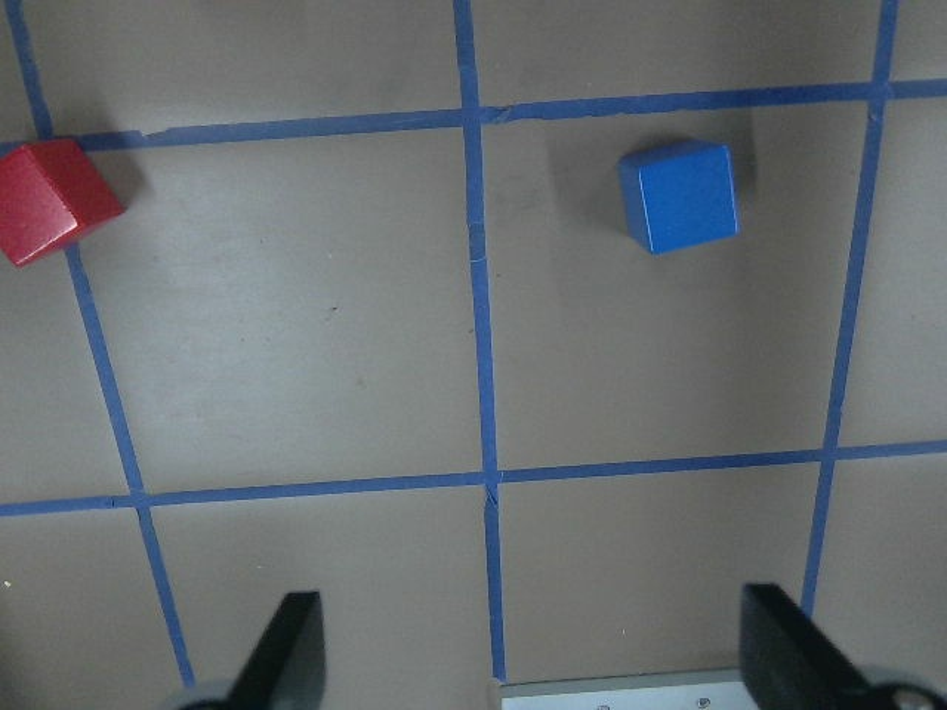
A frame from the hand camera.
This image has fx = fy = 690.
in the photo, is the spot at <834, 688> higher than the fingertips No
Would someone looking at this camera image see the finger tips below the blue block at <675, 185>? Yes
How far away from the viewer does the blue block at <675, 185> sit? 36.4cm
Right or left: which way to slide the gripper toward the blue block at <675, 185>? Right
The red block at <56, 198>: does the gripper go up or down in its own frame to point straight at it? Up
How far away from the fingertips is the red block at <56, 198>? 33.6cm
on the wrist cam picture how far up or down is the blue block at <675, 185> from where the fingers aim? 12.4cm up
